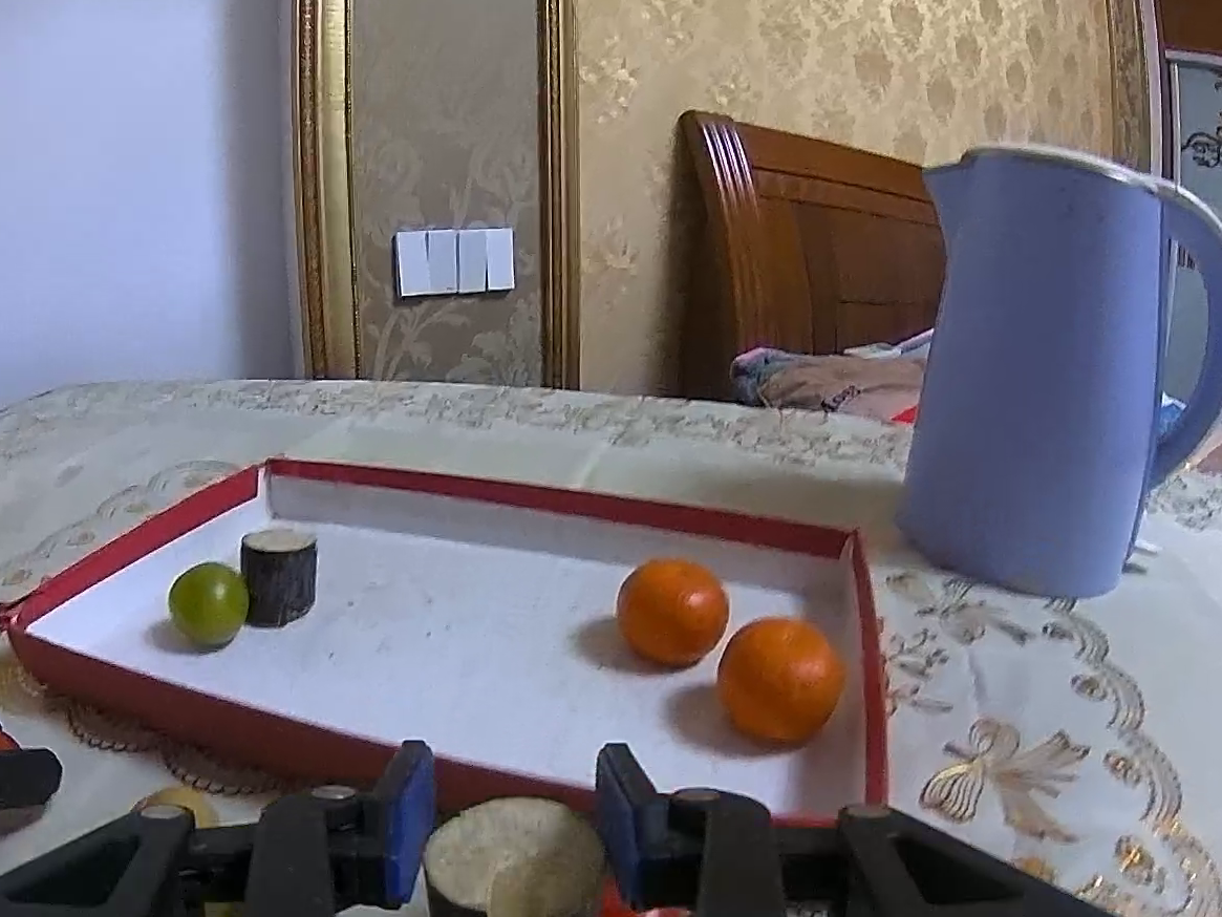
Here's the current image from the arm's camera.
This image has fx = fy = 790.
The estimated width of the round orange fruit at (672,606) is 43 millimeters.
